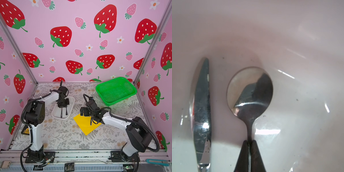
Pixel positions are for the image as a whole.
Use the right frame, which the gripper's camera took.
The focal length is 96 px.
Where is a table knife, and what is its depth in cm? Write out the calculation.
Position in the image: (202, 104)
Endpoints: (190, 115), (210, 114)
Span in pixels = sqrt((210 - 190)**2 + (115 - 114)**2) = 20 px
True span ~ 1.7 cm
Depth = focal length * true span / span in pixels = 96 * 1.7 / 20 = 8.2 cm
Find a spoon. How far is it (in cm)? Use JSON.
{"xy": [250, 90], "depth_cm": 8.0}
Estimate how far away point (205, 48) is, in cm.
6.8
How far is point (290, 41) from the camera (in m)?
0.07
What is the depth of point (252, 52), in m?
0.07
